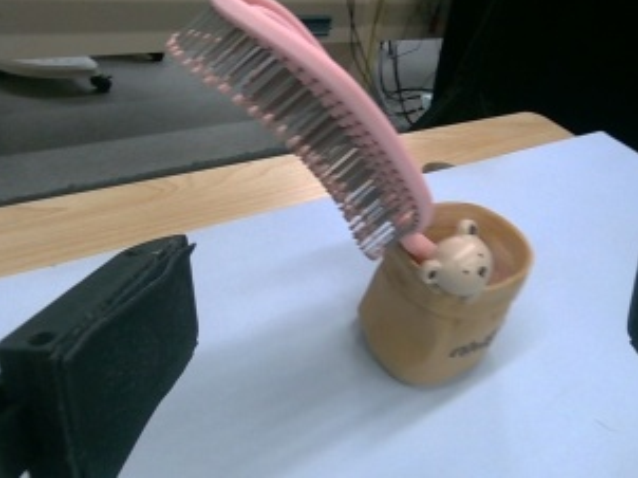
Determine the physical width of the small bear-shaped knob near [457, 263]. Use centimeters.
2.7
